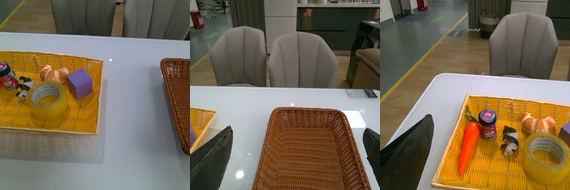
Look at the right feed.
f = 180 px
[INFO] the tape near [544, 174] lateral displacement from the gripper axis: 111 millimeters to the right
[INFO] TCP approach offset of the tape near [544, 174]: 154 millimeters
